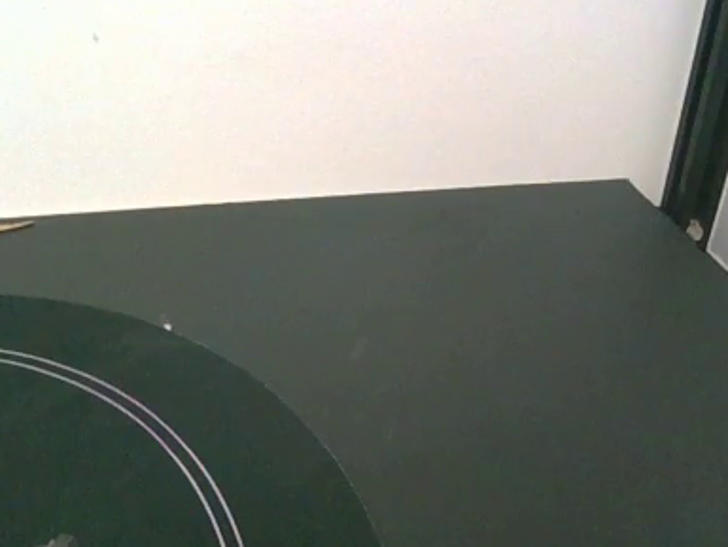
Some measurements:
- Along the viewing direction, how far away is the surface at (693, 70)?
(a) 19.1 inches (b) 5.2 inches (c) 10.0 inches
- a
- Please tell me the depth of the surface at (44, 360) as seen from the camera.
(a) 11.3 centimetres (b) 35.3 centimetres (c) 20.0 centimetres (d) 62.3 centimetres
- b
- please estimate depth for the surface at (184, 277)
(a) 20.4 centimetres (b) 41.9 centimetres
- b
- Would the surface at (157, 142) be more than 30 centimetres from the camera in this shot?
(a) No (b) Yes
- b
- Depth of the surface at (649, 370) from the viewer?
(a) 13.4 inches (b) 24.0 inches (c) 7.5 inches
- a
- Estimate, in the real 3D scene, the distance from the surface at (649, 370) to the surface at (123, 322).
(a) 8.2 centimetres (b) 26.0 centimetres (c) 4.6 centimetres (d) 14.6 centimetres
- b
